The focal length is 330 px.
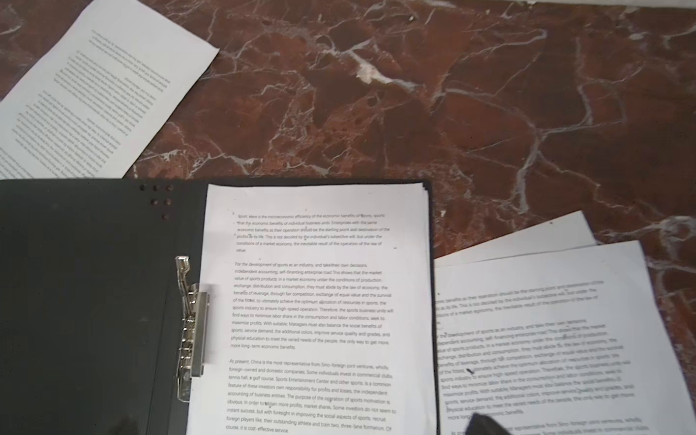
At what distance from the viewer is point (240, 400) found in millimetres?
276

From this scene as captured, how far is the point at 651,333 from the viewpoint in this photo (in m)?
0.30

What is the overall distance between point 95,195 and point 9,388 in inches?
7.77

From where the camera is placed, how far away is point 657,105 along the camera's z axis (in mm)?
369

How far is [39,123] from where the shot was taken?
0.36 meters

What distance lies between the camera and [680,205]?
340 millimetres

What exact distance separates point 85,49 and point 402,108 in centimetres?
40.2

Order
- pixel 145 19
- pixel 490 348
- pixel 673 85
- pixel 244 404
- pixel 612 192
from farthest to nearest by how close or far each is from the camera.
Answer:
pixel 145 19, pixel 673 85, pixel 612 192, pixel 490 348, pixel 244 404

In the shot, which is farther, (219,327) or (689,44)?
(689,44)

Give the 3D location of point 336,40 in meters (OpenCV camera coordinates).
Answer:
(-0.017, -0.188, 0.394)

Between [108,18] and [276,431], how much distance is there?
0.50 meters

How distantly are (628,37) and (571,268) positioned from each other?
0.24 m

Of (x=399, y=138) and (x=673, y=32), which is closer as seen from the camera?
(x=399, y=138)

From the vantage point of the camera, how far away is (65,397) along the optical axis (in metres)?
0.27

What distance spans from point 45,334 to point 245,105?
30.5 cm

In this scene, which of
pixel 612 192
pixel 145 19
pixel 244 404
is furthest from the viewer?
pixel 145 19

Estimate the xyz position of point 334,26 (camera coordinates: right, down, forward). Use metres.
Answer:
(-0.019, -0.205, 0.399)

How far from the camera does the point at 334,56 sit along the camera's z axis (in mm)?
387

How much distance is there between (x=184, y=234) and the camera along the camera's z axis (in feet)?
1.05

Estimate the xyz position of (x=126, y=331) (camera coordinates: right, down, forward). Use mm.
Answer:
(-216, 104, 291)

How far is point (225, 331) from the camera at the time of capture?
0.29 metres

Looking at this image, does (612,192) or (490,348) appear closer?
(490,348)

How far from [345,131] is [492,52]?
0.17 m
